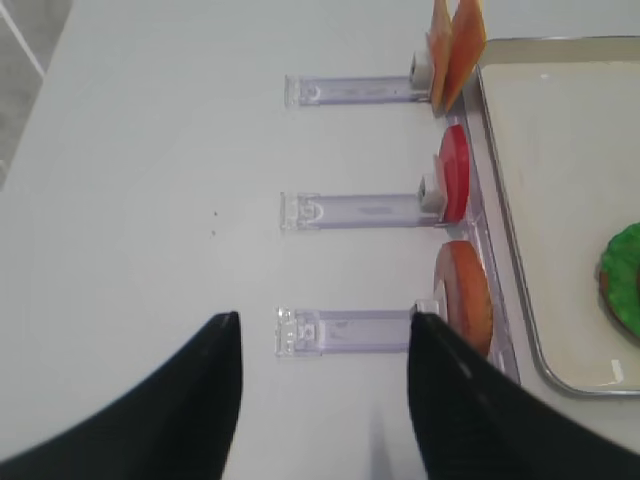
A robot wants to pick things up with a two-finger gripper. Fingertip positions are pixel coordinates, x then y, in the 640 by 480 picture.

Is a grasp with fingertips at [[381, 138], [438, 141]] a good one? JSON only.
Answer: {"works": false, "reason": "finger_hits_object"}

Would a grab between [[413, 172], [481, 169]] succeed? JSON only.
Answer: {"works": true}

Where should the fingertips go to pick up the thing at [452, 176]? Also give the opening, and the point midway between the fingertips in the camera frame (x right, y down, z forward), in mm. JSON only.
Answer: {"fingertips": [[421, 173], [474, 173]], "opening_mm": 43, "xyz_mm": [105, -37, 407]}

